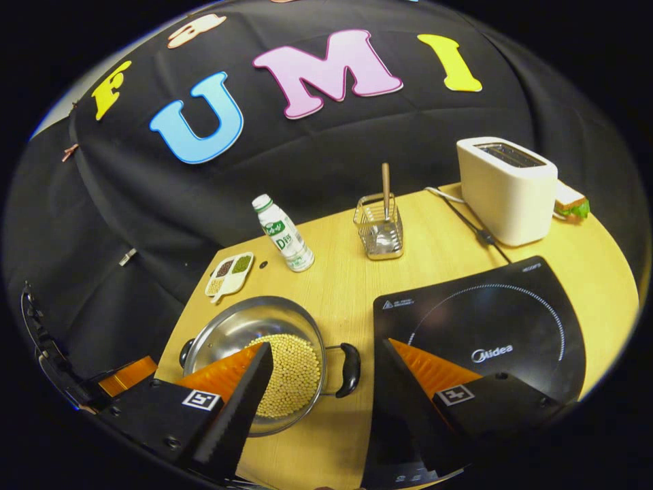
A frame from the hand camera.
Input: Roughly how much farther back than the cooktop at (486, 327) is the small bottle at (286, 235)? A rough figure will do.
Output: 247 mm
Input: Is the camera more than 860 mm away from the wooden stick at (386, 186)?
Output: No
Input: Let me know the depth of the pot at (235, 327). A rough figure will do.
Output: 351 mm
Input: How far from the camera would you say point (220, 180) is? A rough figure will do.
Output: 656 mm
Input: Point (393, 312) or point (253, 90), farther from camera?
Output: Point (253, 90)
